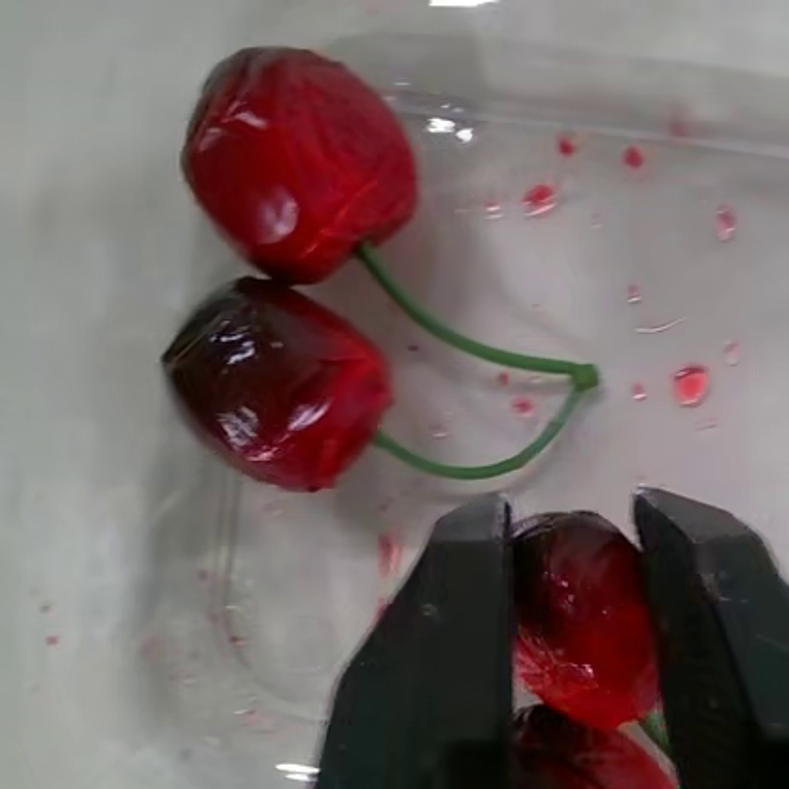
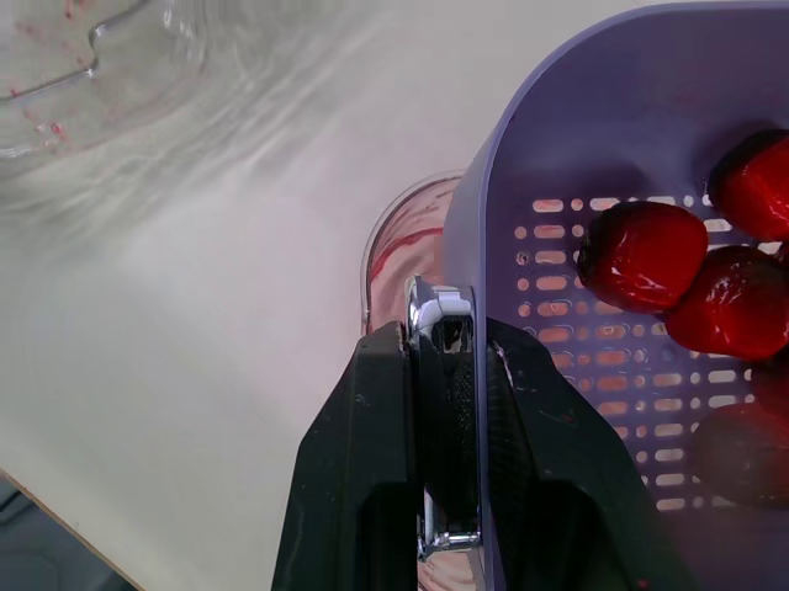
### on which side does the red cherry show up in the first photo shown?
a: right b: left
b: left

